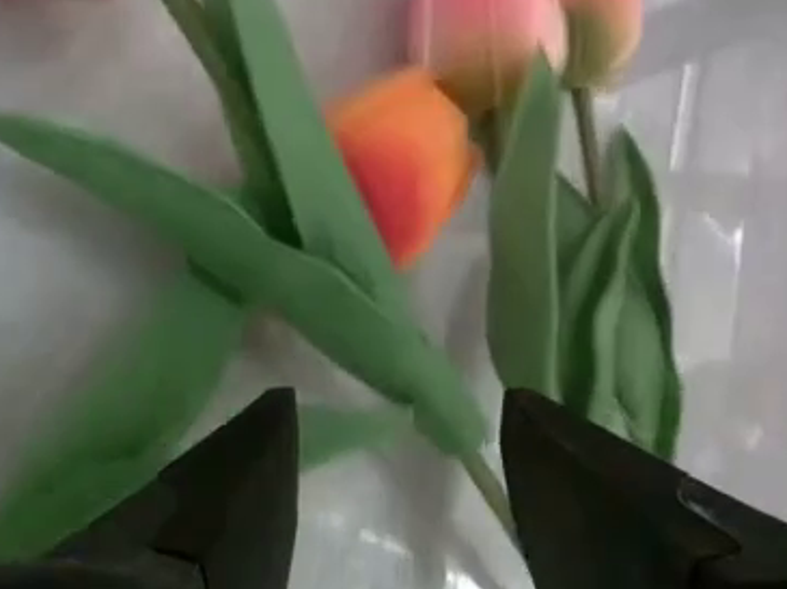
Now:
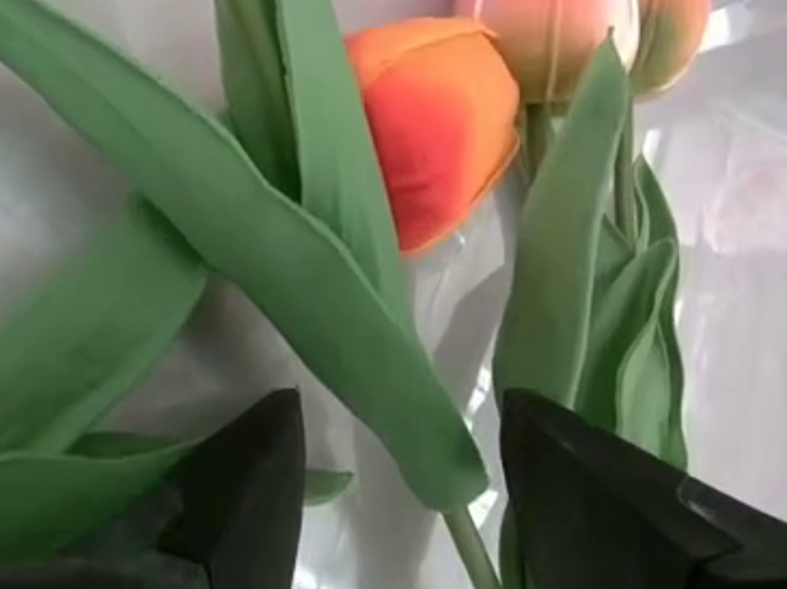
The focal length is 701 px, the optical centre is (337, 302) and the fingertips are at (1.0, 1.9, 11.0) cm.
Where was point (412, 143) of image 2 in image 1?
[386, 181]
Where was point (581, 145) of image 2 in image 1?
[526, 152]
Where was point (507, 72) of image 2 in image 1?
[455, 106]
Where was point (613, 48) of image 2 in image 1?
[544, 59]
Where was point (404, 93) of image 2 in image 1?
[373, 144]
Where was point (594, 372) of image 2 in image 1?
[571, 325]
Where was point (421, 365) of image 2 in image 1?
[423, 350]
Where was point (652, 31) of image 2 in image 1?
[583, 31]
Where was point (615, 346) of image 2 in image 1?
[594, 298]
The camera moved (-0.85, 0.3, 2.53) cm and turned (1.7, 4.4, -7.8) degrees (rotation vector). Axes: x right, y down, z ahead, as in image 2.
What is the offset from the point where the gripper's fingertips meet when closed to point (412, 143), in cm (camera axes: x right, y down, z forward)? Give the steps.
Match in image 1: (386, 181)
Lens distortion: small
With the camera's turn undone = (386, 181) rotated by (-1.7, -4.4, 7.8) degrees = (347, 207)
Disparity in x = 347 - 412 = -65 px
Pixels from centre = 347 - 337 = 10 px
Depth = (focal length * move right - pixels from centre * move ahead) / disparity = (701 * (-0.85) - 10 * 2.53) / (-65) = (-595.85 - 25.3) / (-65) = -621.15 / (-65) = 9.6 cm
Right of the camera = (x - centre x) * depth / focal length = (412 - 337) * 9.6 / 701 = 1.0 cm
Down from the camera = (y - centre y) * depth / focal length = (143 - 302) * 9.6 / 701 = -2.2 cm
Offset = (right, down, depth) - fingertips = (1.0, -2.2, 9.6) - (1.0, 1.9, 11.0) = (0.0, -4.1, -1.4) cm
Between the fingers? no
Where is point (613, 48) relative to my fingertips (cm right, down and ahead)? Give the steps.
Match in image 1: (544, 59)
Lens distortion: small
With the camera's turn undone = (544, 59) rotated by (-1.7, -4.4, 7.8) degrees = (514, 113)
Disparity in x = 514 - 613 = -99 px
Pixels from centre = 514 - 337 = 177 px
Depth = (focal length * move right - pixels from centre * move ahead) / disparity = (701 * (-0.85) - 177 * 2.53) / (-99) = (-595.85 - 447.81) / (-99) = -1043.66 / (-99) = 10.5 cm
Right of the camera = (x - centre x) * depth / focal length = (613 - 337) * 10.5 / 701 = 4.1 cm
Down from the camera = (y - centre y) * depth / focal length = (48 - 302) * 10.5 / 701 = -3.8 cm
Offset = (right, down, depth) - fingertips = (4.1, -3.8, 10.5) - (1.0, 1.9, 11.0) = (3.1, -5.7, -0.5) cm
Between the fingers? no
